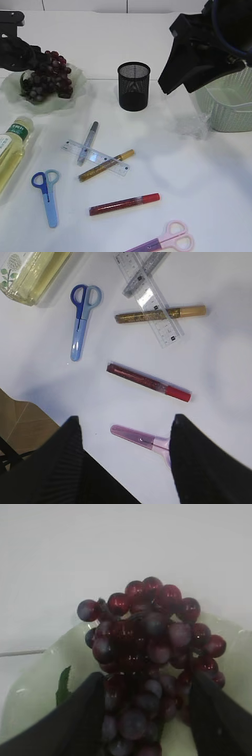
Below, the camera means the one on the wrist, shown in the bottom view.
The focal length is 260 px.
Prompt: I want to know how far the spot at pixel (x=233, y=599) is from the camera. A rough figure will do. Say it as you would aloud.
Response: twelve inches

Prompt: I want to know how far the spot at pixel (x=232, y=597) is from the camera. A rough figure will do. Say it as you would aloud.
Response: twelve inches

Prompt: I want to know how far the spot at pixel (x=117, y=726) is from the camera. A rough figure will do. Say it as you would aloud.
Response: seven inches

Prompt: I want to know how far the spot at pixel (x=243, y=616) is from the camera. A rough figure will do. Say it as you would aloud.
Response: eleven inches

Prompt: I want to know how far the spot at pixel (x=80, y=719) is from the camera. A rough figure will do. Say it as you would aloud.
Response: three inches

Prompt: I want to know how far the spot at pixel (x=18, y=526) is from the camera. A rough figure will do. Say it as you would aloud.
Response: sixteen inches

